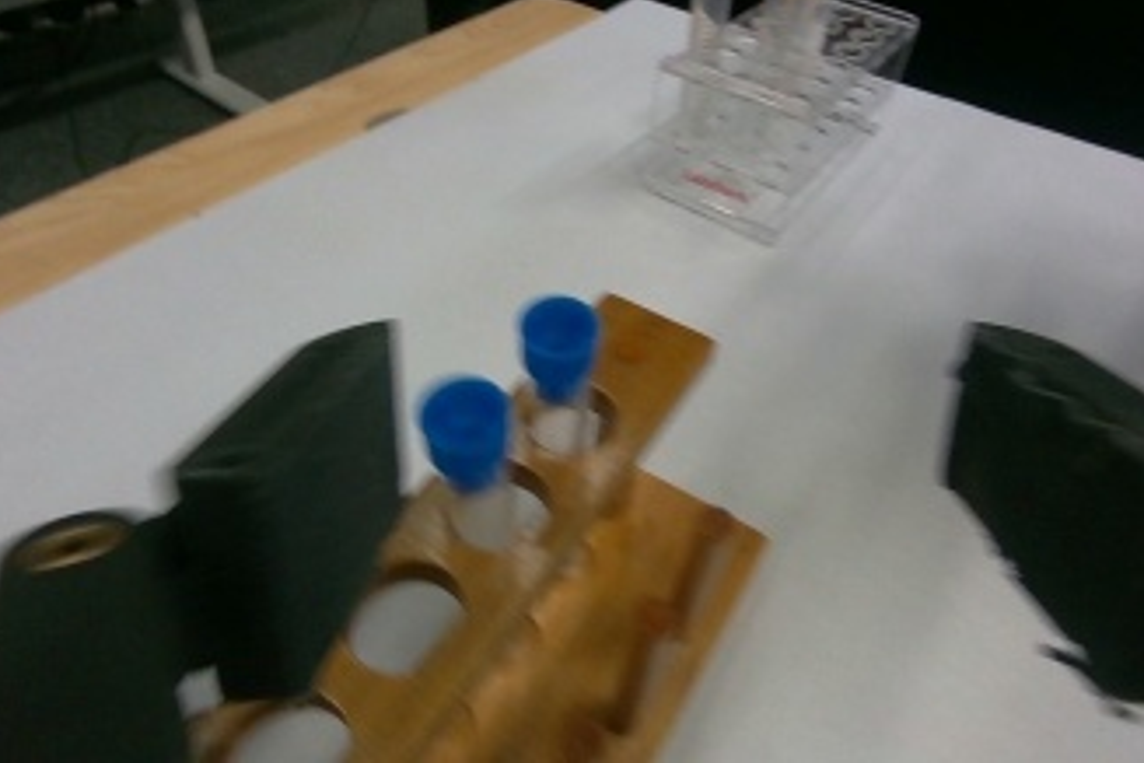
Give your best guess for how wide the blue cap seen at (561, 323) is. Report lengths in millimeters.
14 millimetres
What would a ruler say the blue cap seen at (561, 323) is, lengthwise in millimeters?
21 millimetres
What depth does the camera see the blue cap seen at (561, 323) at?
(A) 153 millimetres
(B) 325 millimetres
A
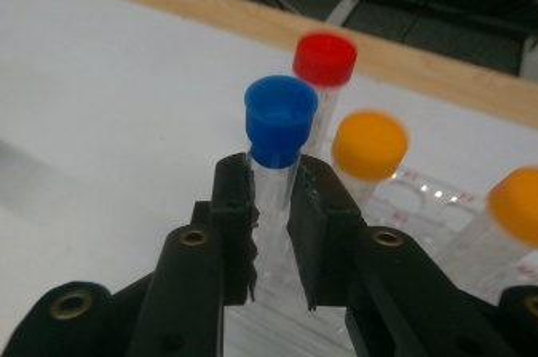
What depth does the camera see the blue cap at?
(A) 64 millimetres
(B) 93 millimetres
A
